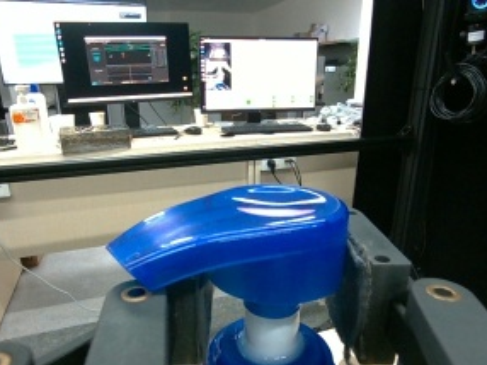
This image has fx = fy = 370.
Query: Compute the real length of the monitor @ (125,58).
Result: 0.60 m end to end.
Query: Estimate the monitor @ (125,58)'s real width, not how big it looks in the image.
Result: The monitor @ (125,58): about 0.35 m.
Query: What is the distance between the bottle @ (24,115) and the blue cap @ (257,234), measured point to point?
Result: Estimated: 1.50 m.
